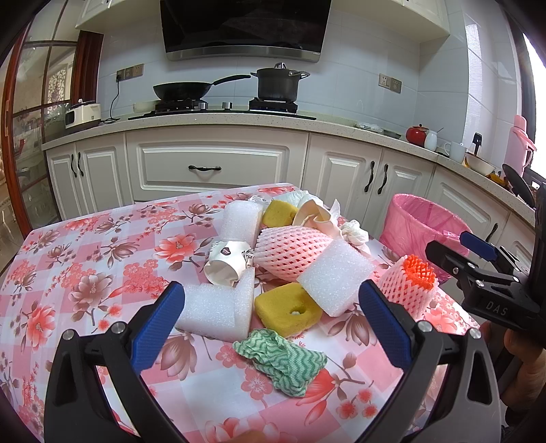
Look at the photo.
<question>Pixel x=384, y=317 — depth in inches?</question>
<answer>3.2</answer>
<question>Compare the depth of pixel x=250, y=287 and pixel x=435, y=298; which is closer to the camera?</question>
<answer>pixel x=250, y=287</answer>
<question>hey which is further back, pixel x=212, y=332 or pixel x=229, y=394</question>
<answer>pixel x=212, y=332</answer>
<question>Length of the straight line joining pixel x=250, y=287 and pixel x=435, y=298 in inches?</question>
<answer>12.2</answer>
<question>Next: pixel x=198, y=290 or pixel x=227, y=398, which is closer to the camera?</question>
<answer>pixel x=227, y=398</answer>
